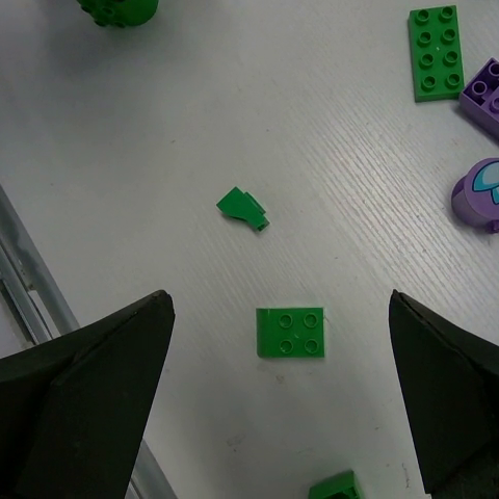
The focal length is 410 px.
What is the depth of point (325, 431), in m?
0.272
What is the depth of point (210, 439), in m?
0.281
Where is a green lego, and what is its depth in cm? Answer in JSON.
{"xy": [432, 26], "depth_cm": 27.9}
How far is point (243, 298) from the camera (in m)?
0.288
